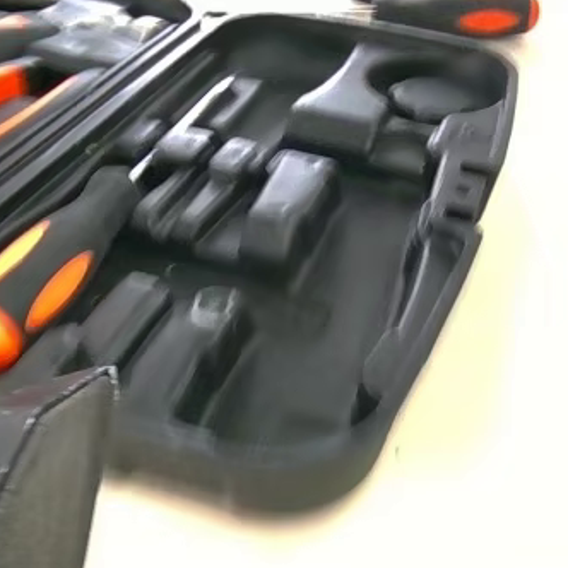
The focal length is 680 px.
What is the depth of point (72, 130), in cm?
24.1
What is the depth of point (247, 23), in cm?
31.9
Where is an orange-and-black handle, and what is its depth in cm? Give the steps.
Location: (40, 276)
Edge pixels: (14, 240), (74, 298)
Apparent size = sqrt((74 - 14)**2 + (298 - 240)**2) = 83 px
True size ~ 2.5 cm
Depth = focal length * true size / apparent size = 680 * 2.5 / 83 = 20.5 cm
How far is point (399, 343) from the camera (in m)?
0.180
